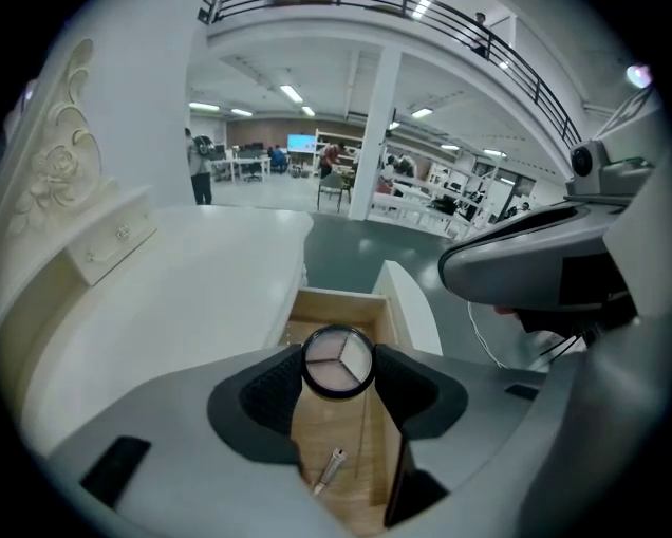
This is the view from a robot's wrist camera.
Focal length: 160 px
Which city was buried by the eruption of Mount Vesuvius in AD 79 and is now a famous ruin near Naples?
Pompeii
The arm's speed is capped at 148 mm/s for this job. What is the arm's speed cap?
148 mm/s
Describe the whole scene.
A gripper is holding a small round item with three pale sections above an open wooden drawer in a white table with carved decoration. Behind it is a large, bright indoor space with people, furniture and a lit screen. A curved upper level with a dark railing runs overhead.
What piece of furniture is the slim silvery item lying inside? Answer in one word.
Drawer
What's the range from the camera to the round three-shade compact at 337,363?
3.5 inches
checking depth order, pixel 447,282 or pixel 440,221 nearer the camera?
pixel 447,282
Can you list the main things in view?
There is a gripper, a round compact, a white dressing table with an open drawer, a chair, a lit screen, shelves, a pillar, a railing and some people.
